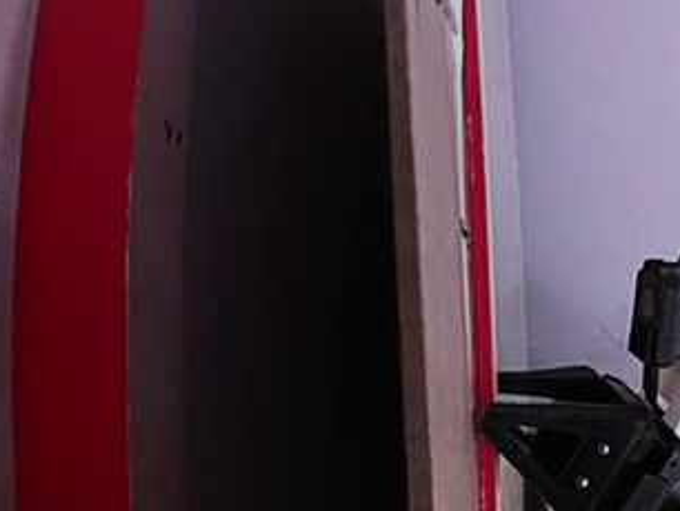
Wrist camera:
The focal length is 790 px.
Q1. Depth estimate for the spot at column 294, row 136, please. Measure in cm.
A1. 16.8 cm.

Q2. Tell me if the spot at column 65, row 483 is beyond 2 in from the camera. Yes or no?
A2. Yes.

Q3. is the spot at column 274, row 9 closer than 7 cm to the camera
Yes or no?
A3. No.

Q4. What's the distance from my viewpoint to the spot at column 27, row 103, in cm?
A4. 10.8 cm.

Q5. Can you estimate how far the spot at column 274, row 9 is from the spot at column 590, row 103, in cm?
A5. 75.1 cm.

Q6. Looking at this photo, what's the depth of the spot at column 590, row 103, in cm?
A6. 83.9 cm.

